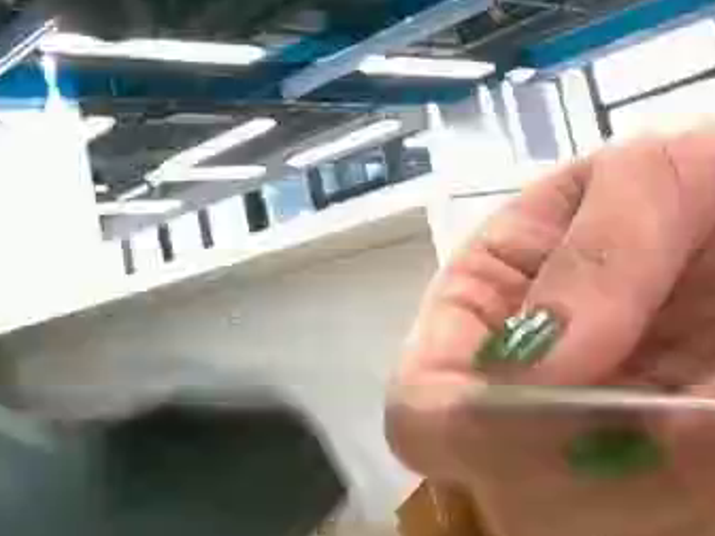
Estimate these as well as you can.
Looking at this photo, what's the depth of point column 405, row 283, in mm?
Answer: 724 mm.
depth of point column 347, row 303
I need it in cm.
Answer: 76.7 cm.
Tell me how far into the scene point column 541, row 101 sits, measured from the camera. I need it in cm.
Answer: 456.8 cm.
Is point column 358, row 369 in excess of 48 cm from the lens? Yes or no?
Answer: Yes.
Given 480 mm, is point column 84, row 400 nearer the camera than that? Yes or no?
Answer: No.
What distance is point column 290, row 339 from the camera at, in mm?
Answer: 819 mm.
